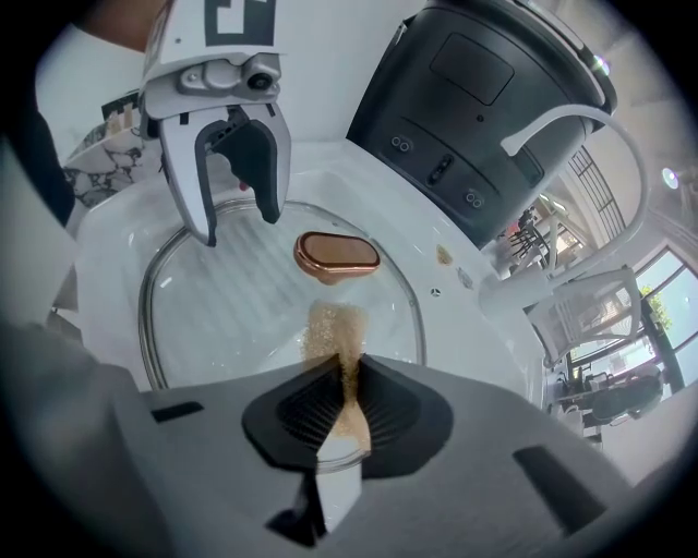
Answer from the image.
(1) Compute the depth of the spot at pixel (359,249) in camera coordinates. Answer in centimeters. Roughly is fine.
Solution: 14 cm.
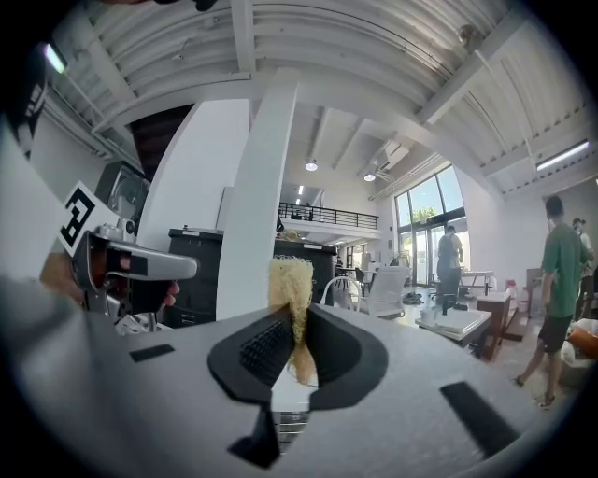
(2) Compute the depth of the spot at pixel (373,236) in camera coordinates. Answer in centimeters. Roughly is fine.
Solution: 659 cm.
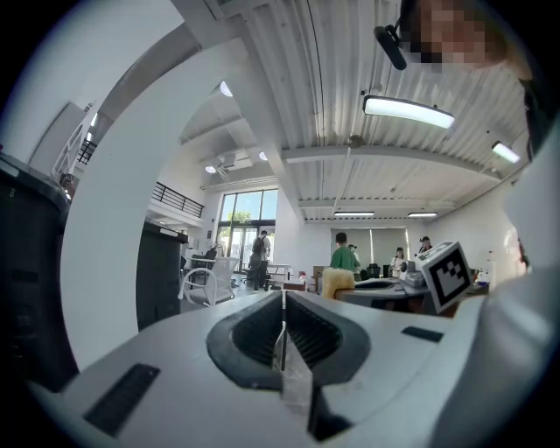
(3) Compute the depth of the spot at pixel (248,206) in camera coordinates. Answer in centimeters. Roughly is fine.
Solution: 617 cm.
